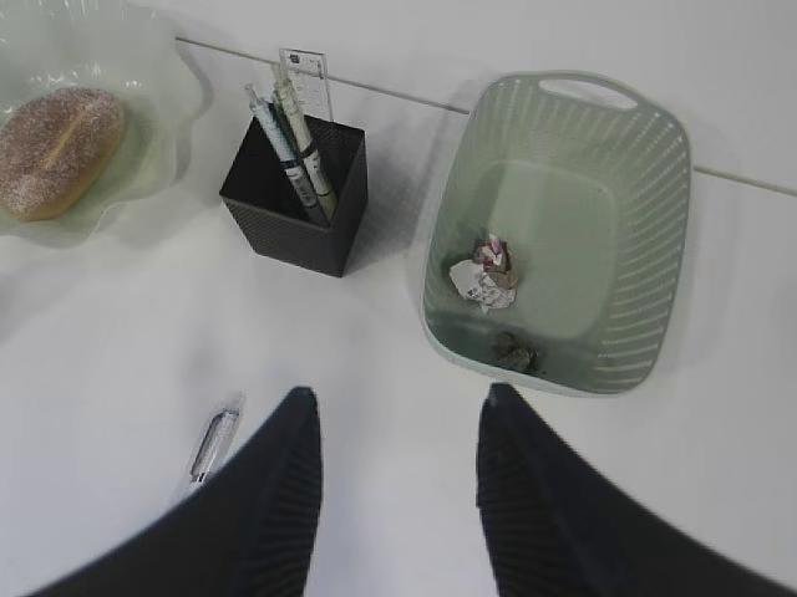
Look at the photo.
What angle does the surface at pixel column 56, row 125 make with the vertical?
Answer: 66 deg.
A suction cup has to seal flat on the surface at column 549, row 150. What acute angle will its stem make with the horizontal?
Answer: 17 deg.
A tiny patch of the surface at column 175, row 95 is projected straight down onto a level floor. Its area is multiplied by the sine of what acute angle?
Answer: 35 deg.
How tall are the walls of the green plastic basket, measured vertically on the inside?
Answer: 85 millimetres.
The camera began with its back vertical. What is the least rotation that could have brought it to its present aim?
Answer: 75 deg.
